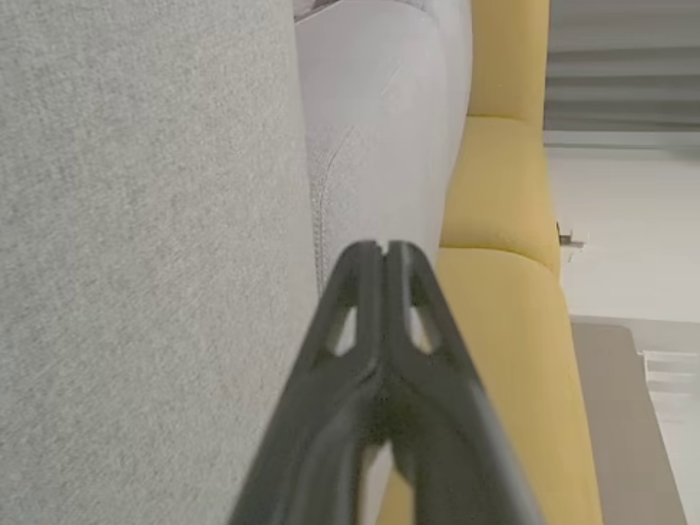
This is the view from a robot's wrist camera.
Along the camera's viewing axis, the surface at 240,446 is 0.32 m out.
From the lens, the surface at 643,124 is about 3.59 m away.
In the comparison between the surface at 167,426 and the surface at 613,261, the closer to the camera is the surface at 167,426.
The surface at 494,56 sits 2.71 m from the camera.
As the crow flies, the surface at 446,224 to the surface at 643,124 is 2.24 m.
